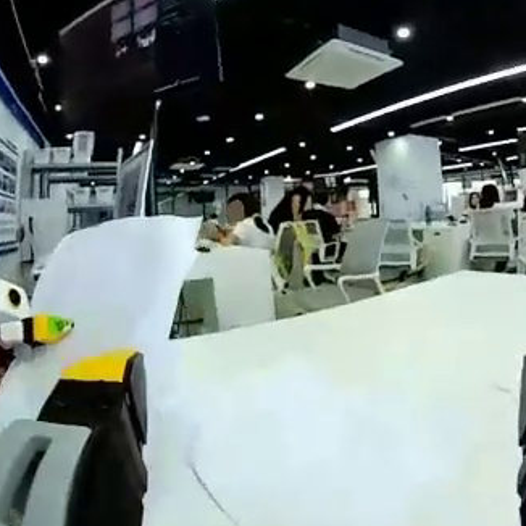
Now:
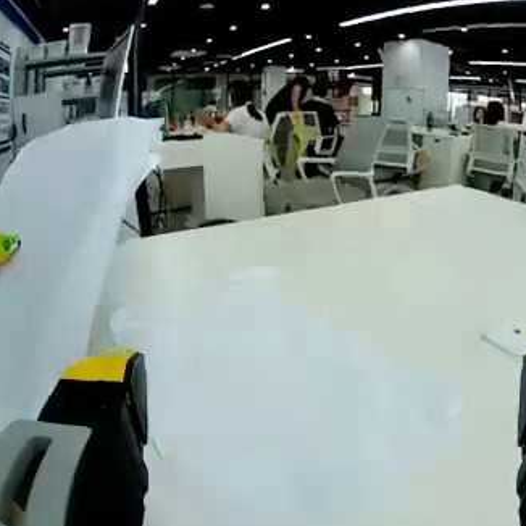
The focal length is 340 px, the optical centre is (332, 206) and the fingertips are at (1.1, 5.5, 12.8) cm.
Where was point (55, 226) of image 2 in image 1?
[110, 314]
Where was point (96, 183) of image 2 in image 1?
[146, 273]
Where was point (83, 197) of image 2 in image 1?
[134, 286]
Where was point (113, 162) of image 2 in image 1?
[161, 255]
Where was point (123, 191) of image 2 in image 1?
[174, 281]
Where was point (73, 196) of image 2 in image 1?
[127, 288]
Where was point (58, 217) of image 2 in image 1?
[111, 303]
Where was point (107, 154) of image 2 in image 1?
[154, 247]
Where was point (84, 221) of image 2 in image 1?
[140, 310]
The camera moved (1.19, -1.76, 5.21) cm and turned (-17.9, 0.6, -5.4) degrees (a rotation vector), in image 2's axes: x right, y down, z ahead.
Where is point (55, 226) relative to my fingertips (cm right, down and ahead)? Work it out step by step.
Match in image 1: (110, 314)
Lens distortion: too large to triangulate
Estimated depth ~ 21.4 cm
Right of the camera ~ -23.2 cm
Down from the camera ~ 1.7 cm
From the fingertips = (right, down, depth) - fingertips = (-23.2, 1.7, 21.4) - (1.1, 5.5, 12.8) = (-24.3, -3.8, 8.6) cm
Between the fingers? no
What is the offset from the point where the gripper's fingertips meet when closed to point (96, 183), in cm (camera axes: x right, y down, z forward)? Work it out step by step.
Match in image 1: (146, 273)
Lens distortion: too large to triangulate
Estimated depth ~ 23.2 cm
Right of the camera ~ -19.6 cm
Down from the camera ~ -1.9 cm
From the fingertips = (right, down, depth) - fingertips = (-19.6, -1.9, 23.2) - (1.1, 5.5, 12.8) = (-20.7, -7.4, 10.4) cm
Between the fingers? no
